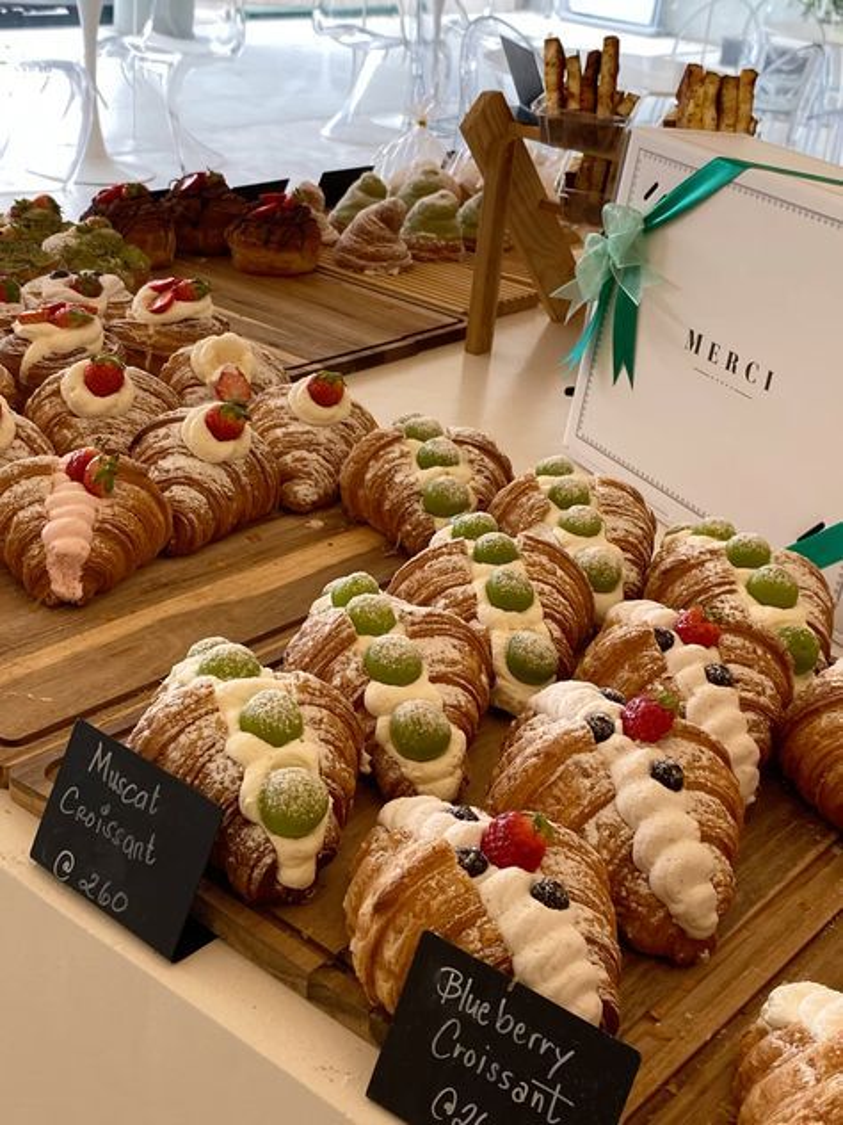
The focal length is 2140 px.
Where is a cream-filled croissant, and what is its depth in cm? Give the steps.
Location: (632, 805)
Edge pixels: (543, 691), (721, 915)
Size in pixels = √((721 - 543)² + (915 - 691)²) = 286 px
Real size ≈ 13.2 cm
Distance = focal length · real size / size in pixels = 2140 · 13.2 / 286 = 98.8 cm
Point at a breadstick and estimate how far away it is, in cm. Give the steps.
Location: (609, 75)
Edge pixels: (603, 116), (612, 36)
Size in pixels = √((612 - 603)² + (116 - 36)²) = 81 px
Real size ≈ 6.4 cm
Distance = focal length · real size / size in pixels = 2140 · 6.4 / 81 = 169.1 cm
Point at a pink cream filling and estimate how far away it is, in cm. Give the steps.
Location: (68, 534)
Edge pixels: (66, 474), (66, 600)
Size in pixels = 600 - 474 = 126 px
Real size ≈ 7.1 cm
Distance = focal length · real size / size in pixels = 2140 · 7.1 / 126 = 120.6 cm
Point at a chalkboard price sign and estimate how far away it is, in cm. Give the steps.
Location: (127, 837)
Edge pixels: (70, 739), (178, 953)
Size in pixels = √((178 - 70)² + (953 - 739)²) = 240 px
Real size ≈ 10.7 cm
Distance = focal length · real size / size in pixels = 2140 · 10.7 / 240 = 95.4 cm
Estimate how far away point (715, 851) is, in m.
0.976
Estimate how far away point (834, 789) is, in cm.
107.1
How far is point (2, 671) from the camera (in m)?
1.134
